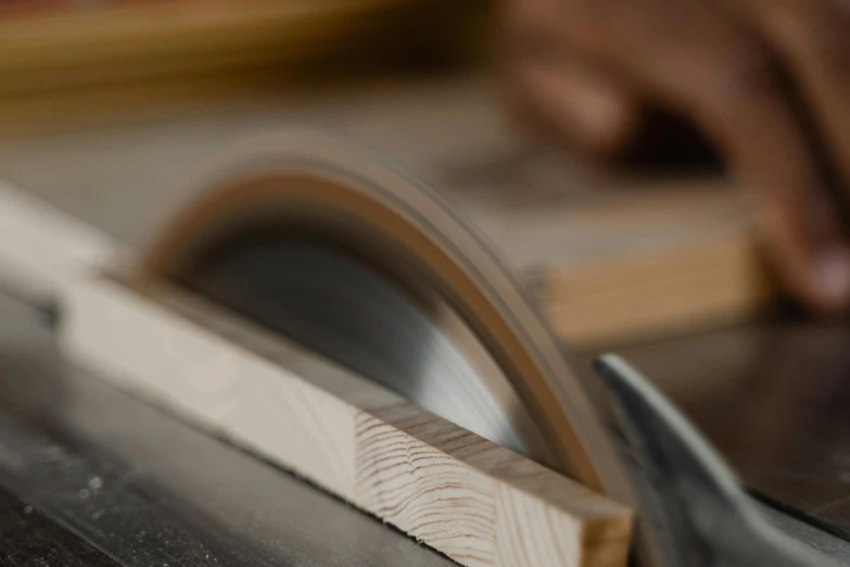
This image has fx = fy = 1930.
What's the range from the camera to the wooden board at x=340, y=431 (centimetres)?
55.0

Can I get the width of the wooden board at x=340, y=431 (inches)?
1.3

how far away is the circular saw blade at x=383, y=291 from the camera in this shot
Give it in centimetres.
59.2

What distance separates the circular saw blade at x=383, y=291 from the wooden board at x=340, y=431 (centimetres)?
5.9

